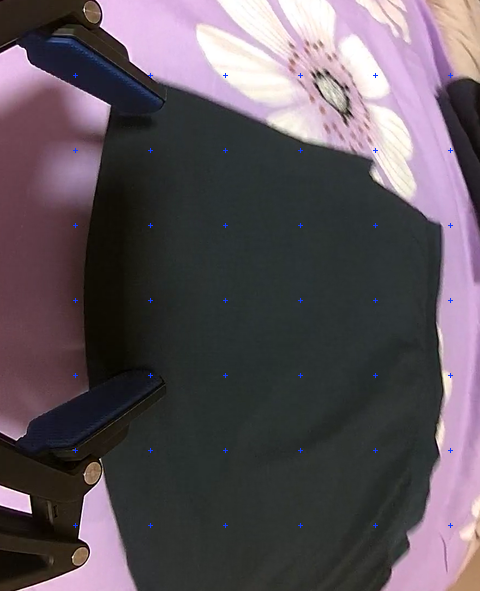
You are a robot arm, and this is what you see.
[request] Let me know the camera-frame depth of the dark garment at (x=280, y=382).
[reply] Approx. 6.7 inches
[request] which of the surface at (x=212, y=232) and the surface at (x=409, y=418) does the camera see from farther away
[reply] The surface at (x=409, y=418)
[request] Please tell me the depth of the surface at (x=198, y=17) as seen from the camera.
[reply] Approx. 6.1 inches
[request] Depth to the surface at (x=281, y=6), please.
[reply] Approx. 7.8 inches
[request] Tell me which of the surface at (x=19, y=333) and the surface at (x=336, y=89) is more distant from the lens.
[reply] The surface at (x=336, y=89)
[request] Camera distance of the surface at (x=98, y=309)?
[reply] Approx. 4.9 inches
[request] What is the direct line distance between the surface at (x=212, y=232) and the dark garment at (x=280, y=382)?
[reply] Approx. 3.3 inches
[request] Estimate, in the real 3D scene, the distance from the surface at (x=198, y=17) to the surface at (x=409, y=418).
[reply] Approx. 13.7 inches
